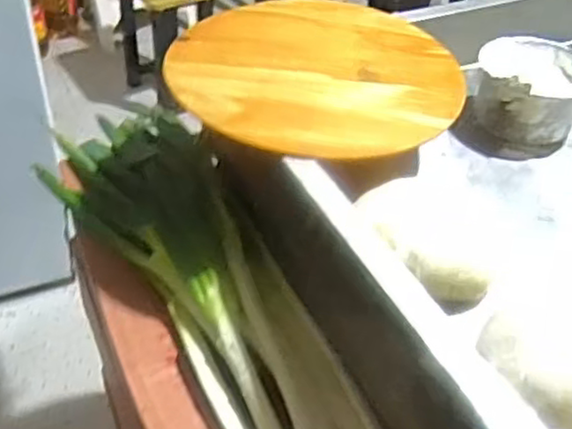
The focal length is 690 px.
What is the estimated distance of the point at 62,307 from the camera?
1653 mm

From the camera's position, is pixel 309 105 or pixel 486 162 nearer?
pixel 309 105

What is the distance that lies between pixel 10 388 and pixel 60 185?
0.756 m

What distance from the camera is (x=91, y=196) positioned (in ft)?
3.003

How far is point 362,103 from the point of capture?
80.8 cm

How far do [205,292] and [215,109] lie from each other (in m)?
0.207

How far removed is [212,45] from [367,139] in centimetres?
27.3

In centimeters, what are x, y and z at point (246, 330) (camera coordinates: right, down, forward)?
(-4.3, 12.4, 74.0)

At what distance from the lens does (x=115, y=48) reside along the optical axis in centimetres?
258.4

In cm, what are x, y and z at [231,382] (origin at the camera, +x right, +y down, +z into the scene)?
(-5.6, 17.2, 71.0)

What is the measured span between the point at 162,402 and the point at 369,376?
224 mm

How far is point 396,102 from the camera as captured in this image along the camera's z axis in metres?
0.810

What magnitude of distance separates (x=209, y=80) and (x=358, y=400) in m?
0.396

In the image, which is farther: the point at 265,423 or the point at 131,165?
the point at 131,165

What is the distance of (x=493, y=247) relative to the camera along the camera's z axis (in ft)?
2.707

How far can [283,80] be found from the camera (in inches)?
32.58

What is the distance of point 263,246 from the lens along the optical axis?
818 mm

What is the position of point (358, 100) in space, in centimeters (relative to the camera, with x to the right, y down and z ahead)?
(8.5, -13.5, 81.3)

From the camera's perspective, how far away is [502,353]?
0.592m

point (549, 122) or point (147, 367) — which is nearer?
point (147, 367)

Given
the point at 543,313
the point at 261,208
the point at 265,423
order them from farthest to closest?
1. the point at 261,208
2. the point at 543,313
3. the point at 265,423

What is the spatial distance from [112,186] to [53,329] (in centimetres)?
82.1

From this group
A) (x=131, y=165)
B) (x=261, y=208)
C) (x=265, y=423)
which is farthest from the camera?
(x=131, y=165)
